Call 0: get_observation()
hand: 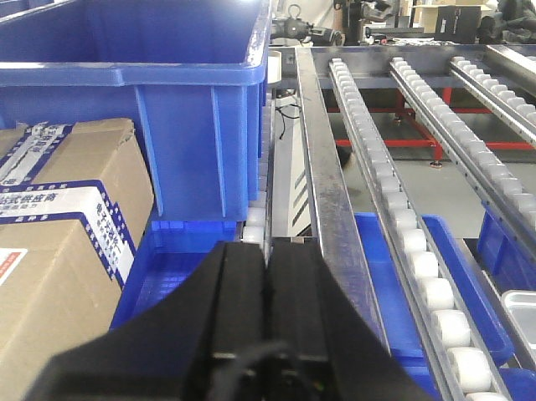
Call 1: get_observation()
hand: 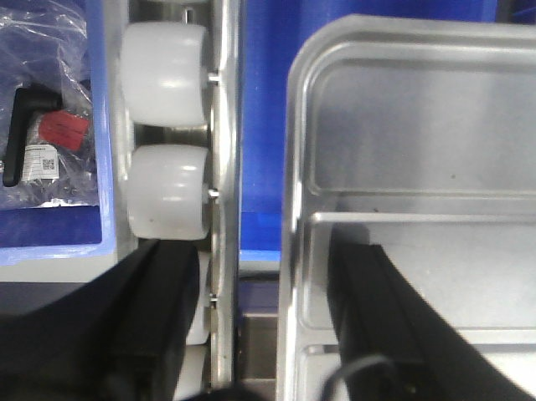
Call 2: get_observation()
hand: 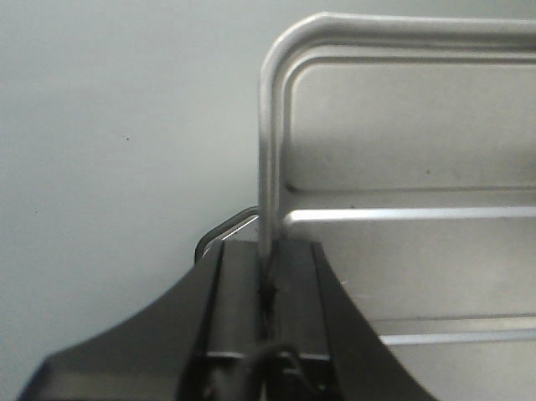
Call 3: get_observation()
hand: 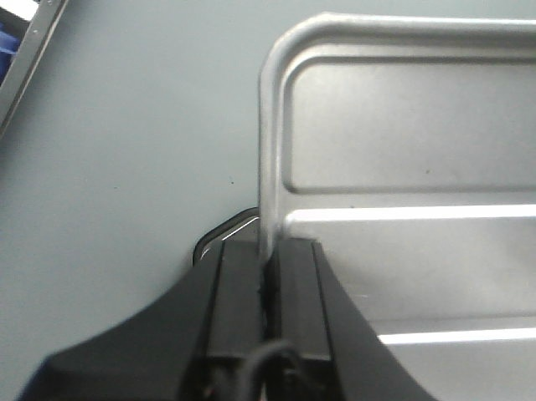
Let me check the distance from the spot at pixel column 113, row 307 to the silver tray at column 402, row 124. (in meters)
That's roughly 1.000 meters.
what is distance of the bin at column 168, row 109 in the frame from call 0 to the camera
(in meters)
Its depth is about 0.359 meters.
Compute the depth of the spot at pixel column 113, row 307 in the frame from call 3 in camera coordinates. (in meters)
About 0.993 meters.
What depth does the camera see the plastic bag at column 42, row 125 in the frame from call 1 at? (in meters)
About 0.541 meters from the camera.
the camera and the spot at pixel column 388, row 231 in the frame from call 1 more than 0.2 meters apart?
no
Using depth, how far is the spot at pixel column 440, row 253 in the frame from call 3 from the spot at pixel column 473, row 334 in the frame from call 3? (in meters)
About 0.033 meters apart.
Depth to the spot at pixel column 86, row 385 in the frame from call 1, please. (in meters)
Somewhere near 0.068 meters.
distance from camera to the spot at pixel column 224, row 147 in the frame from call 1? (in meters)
Close to 0.129 meters.
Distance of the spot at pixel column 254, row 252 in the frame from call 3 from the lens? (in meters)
I'd estimate 0.112 meters.
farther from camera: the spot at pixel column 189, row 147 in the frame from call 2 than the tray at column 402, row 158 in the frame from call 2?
yes
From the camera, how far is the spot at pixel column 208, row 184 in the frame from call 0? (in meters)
I'd estimate 0.409 meters.
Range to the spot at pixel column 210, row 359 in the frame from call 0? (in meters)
Estimated at 0.074 meters.
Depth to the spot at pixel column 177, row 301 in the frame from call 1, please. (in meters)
Close to 0.093 meters.
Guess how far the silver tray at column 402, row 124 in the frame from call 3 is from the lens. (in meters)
Close to 0.128 meters.
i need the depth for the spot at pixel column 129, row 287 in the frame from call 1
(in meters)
0.090 meters, roughly.
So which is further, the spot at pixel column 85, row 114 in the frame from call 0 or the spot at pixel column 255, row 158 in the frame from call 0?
Farther: the spot at pixel column 255, row 158 in the frame from call 0
